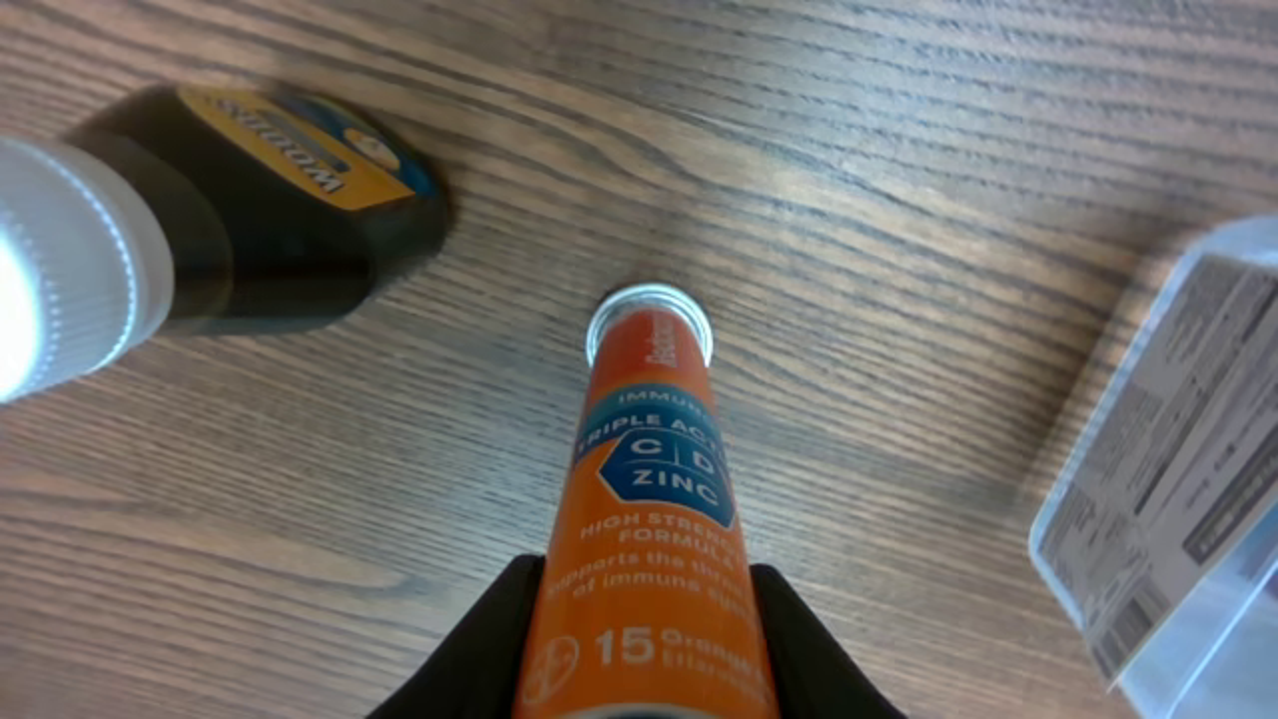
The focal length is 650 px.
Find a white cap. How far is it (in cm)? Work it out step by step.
Pixel: (86, 258)
Edge pixels: (86, 154), (86, 372)
Span in the image = 372 - 154 = 218 px
Actual span ~ 2.7 cm
Depth = focal length * actual span / span in the image = 650 * 2.7 / 218 = 8.1 cm
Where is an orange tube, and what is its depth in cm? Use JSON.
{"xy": [645, 648], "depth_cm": 6.4}
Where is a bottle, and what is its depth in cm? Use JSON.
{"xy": [224, 210], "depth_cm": 9.9}
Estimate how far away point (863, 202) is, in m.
0.168
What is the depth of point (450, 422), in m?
0.197
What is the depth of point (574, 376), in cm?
19.0
